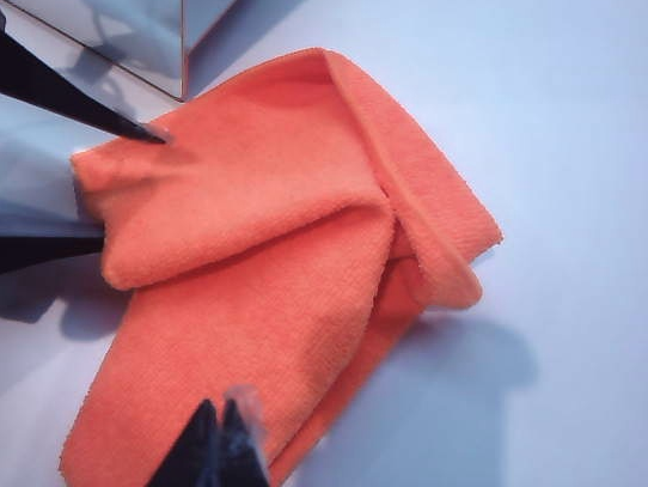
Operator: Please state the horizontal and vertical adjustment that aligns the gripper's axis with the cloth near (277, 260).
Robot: right 0.9 centimeters, then down 5.2 centimeters
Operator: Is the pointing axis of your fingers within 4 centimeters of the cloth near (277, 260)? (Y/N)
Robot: N
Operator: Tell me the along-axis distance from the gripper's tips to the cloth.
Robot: 11.0 centimeters
